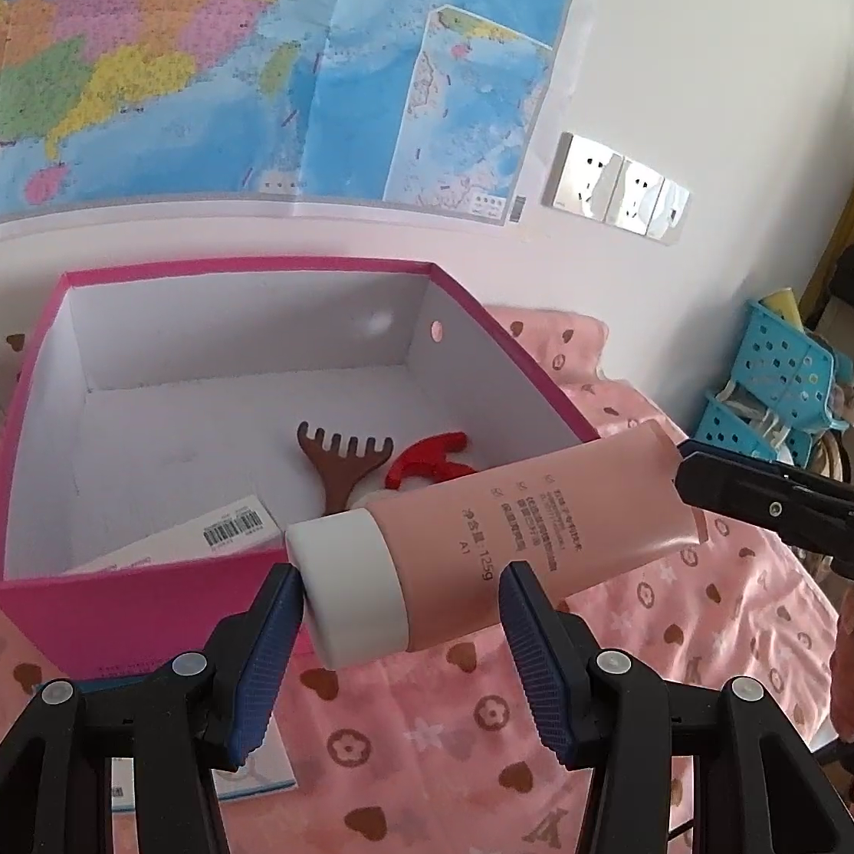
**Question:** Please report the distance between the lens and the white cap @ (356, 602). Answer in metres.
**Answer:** 0.111 metres

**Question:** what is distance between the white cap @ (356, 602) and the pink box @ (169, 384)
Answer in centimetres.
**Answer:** 30.5 centimetres

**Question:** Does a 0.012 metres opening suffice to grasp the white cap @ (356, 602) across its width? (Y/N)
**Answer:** N

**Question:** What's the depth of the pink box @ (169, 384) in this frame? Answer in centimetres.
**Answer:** 34.3 centimetres

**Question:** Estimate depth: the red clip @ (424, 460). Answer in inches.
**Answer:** 12.9 inches

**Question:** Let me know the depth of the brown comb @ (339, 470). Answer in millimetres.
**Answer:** 308 millimetres

